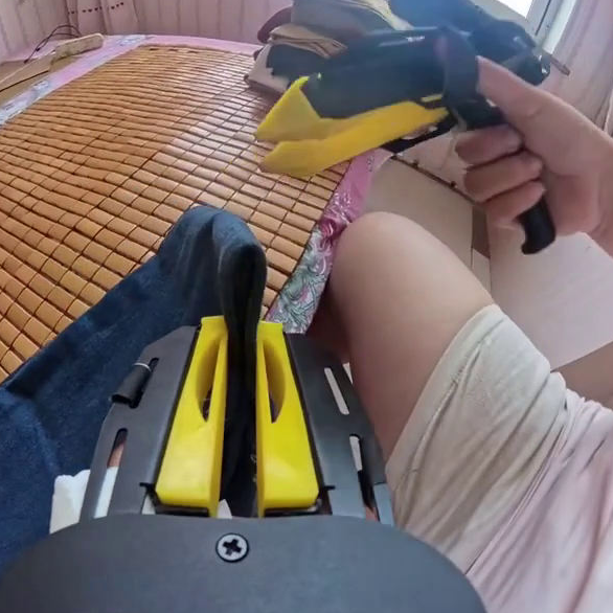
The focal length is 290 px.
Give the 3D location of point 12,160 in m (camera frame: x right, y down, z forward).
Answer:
(-0.635, -0.349, 0.389)

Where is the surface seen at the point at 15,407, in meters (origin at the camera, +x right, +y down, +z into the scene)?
(-0.315, 0.112, 0.205)

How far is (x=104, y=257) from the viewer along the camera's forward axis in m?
0.334

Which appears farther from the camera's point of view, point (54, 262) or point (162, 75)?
point (162, 75)

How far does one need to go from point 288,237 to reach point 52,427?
0.379 m

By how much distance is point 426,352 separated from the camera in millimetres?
279

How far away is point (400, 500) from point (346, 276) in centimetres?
27.9

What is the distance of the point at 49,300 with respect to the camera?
0.290 m

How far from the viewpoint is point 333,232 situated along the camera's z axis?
0.462m

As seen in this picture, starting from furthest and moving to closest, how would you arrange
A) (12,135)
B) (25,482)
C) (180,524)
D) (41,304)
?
(12,135)
(41,304)
(25,482)
(180,524)

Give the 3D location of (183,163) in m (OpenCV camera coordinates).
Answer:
(-0.202, -0.251, 0.444)

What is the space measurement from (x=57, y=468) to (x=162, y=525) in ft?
0.950

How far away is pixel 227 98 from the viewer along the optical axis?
1.889 ft

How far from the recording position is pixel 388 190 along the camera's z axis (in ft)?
4.936

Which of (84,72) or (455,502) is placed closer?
(455,502)

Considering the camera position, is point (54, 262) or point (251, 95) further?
point (251, 95)

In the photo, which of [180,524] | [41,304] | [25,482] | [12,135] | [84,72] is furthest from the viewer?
[84,72]

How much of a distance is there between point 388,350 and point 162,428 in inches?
10.94

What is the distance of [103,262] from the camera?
0.331 m

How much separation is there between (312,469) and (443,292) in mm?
282

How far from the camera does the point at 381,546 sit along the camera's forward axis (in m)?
0.047

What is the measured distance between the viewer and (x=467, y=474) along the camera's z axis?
203 mm

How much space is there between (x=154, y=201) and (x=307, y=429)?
1.448ft
